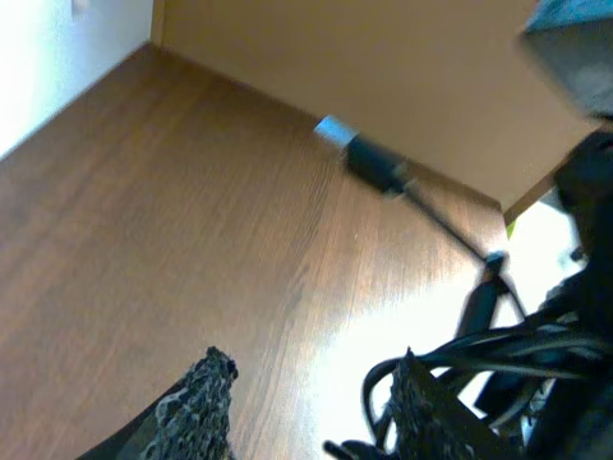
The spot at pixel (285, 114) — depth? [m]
0.814 meters
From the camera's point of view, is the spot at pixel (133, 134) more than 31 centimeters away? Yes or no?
yes
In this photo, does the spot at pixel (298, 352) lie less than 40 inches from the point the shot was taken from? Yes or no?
yes
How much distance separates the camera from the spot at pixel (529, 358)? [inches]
4.3 inches
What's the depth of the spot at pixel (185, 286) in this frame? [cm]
51.3 centimeters
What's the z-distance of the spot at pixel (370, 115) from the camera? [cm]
81.2 centimeters
